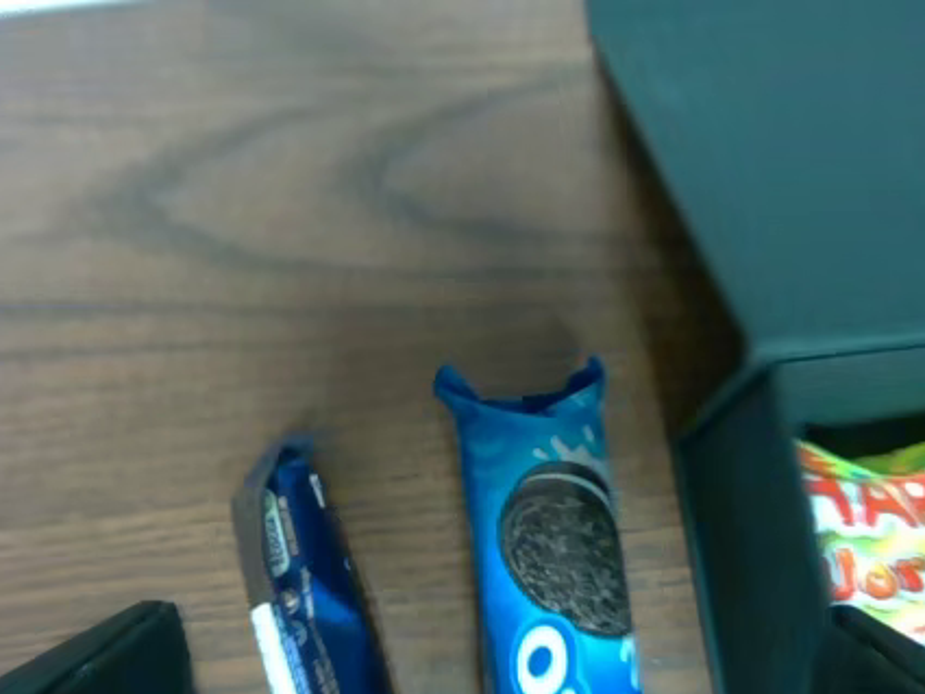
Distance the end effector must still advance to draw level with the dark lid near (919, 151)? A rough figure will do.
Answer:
Around 14 cm.
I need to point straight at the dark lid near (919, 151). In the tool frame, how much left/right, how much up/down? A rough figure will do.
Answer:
Right by 13 cm; up by 5 cm.
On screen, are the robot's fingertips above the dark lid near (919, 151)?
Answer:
No.
